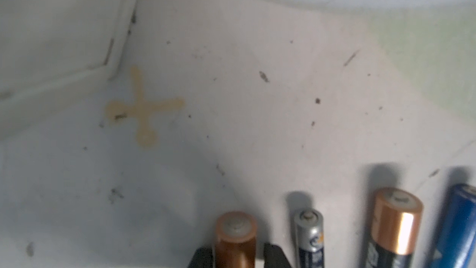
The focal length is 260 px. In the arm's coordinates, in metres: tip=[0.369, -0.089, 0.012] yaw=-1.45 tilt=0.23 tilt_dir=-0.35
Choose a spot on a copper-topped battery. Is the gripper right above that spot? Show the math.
Copper-topped battery: pixel (234, 240)
Going straight down, the gripper lands at: (239, 244)
Offset right in the picture ~ -0.003 m
Offset up in the picture ~ 0.012 m
Picture right, in the arm's axes = (cos(yaw), sin(yaw)) = (cos(-1.45), sin(-1.45)) = (0.121, -0.993)
Picture up, in the arm's axes = (-sin(yaw), cos(yaw)) = (0.993, 0.121)
Move = offset right * picture right + offset up * picture up = -0.003 * (0.121, -0.993) + 0.012 * (0.993, 0.121) = (0.012, 0.004) m
Target = tip + move = (0.369, -0.089) + (0.012, 0.004) = (0.381, -0.085) m
Length of the move = sqrt(0.012**2 + 0.004**2) = 0.013 m
Lined up (within 0.02 m)? 0.013 < 0.02, so yes
